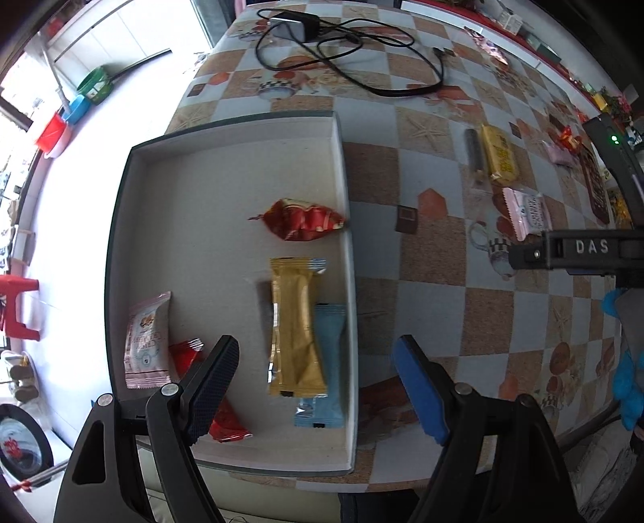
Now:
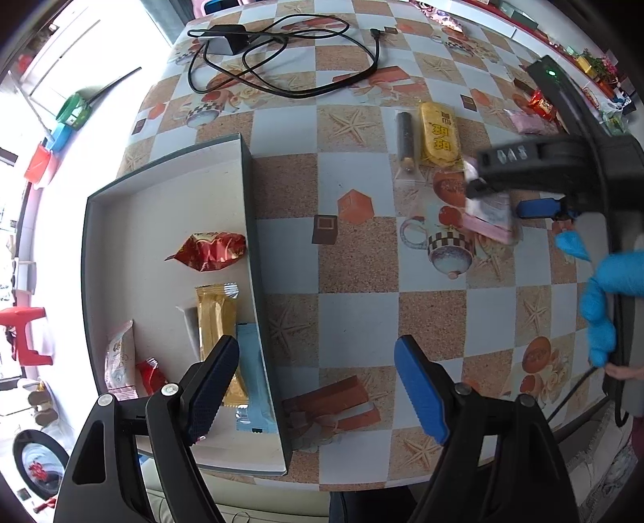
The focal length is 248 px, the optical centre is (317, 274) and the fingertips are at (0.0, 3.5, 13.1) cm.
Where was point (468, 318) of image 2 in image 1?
[514, 317]
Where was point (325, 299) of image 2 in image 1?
[404, 286]
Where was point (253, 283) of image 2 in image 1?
[348, 260]
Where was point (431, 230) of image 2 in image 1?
[491, 235]
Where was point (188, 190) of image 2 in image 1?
[262, 158]
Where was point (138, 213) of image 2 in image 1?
[192, 175]
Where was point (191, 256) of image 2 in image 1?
[279, 220]
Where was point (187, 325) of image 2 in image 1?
[256, 300]
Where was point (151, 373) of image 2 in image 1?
[193, 357]
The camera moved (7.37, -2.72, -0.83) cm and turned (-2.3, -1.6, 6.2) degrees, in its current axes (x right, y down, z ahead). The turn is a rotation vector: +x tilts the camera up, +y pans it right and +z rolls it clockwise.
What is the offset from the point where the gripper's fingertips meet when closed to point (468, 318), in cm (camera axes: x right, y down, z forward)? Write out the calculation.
Match in image 1: (514, 317)
Lens distortion: too large to triangulate
Estimated depth ~ 20.1 cm
Right of the camera ~ 14.3 cm
Down from the camera ~ 4.1 cm
From the fingertips = (right, down, depth) - fingertips = (14.3, 4.1, 20.1) - (0.0, 3.5, 13.1) = (14.3, 0.6, 7.0) cm
Would the fingertips close on that exact spot? no
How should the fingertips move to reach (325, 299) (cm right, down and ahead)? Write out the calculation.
Match in image 1: (404, 286)
Lens distortion: small
Corrected for the turn = (404, 286) rotated by (2.3, 1.6, -6.2) degrees = (412, 266)
Parallax in x = 412 - 325 = 87 px
Pixels from centre = 412 - 317 = 95 px
Depth = (focal length * move right - pixels from centre * move ahead) / parallax = (248 * 7.37 - 95 * (-0.83)) / 87 = (1827.76 - (-78.85)) / 87 = 1906.61 / 87 = 21.9 cm
Right of the camera = (x - centre x) * depth / focal length = (325 - 317) * 21.9 / 248 = 0.7 cm
Down from the camera = (y - centre y) * depth / focal length = (299 - 274) * 21.9 / 248 = 2.2 cm
From the fingertips = (right, down, depth) - fingertips = (0.7, 2.2, 21.9) - (0.0, 3.5, 13.1) = (0.7, -1.3, 8.8) cm
Would the fingertips close on that exact spot? no
